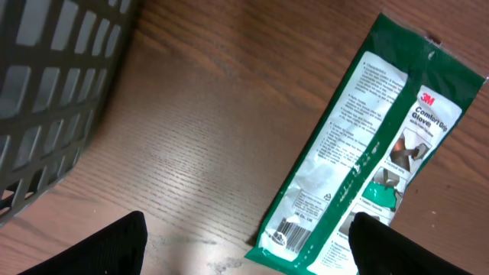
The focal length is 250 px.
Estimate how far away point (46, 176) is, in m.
0.179
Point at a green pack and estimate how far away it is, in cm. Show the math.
Pixel: (359, 145)
Opposite edges: (311, 133), (406, 188)
Apparent size = √((406 - 311)² + (188 - 133)²) = 110 px
Actual size ≈ 12.1 cm
Depth = focal length · actual size / apparent size = 250 · 12.1 / 110 = 27.5 cm
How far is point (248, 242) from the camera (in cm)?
29.6
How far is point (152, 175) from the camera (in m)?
0.274
